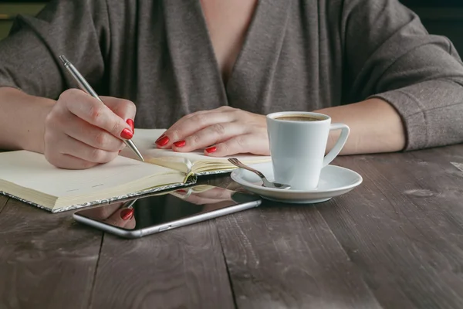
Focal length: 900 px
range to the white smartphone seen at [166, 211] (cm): 71.8
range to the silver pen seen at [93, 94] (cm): 85.2
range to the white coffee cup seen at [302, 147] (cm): 77.9
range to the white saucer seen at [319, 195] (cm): 74.9
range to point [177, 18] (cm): 120.5
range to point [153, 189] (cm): 78.7
